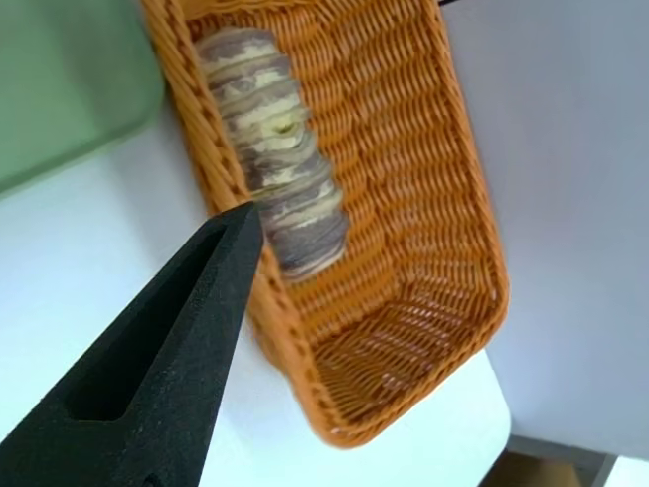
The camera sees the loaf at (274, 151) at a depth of 38 cm.
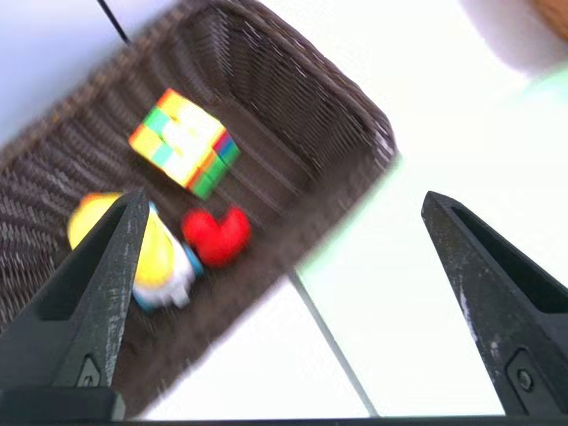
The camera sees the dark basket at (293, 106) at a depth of 31 cm.
